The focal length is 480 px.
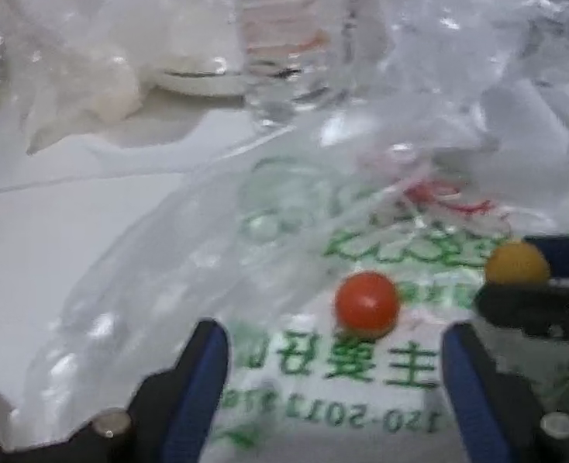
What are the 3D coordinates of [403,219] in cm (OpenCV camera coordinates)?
(5.5, -0.5, 21.6)

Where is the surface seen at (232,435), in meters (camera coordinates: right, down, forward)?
(-0.021, 0.079, 0.171)

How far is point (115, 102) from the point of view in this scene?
0.349 meters

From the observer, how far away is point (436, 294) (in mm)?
206

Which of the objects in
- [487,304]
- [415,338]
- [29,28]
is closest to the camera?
[487,304]

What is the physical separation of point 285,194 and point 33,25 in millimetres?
200

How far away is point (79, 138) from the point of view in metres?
0.353

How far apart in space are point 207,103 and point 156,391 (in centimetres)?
30.5

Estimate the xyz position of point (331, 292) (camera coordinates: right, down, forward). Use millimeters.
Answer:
(21, 28, 212)

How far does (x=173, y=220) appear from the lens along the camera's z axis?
0.181m

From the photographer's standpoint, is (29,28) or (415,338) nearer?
(415,338)

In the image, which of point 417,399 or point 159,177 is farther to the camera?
point 159,177

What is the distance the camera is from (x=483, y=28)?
20.6cm

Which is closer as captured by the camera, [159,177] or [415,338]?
[415,338]

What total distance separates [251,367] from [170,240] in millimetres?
63

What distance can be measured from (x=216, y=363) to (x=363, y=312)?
0.089m

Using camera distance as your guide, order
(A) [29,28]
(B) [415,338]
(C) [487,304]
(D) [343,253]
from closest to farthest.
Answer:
(C) [487,304]
(B) [415,338]
(D) [343,253]
(A) [29,28]

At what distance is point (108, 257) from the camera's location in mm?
157

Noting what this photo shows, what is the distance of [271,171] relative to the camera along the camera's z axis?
21.0 centimetres

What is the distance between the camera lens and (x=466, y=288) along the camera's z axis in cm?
20.3

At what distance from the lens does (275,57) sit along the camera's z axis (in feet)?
0.841

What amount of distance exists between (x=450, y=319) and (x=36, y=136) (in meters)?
0.340

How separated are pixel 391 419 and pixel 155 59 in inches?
10.75
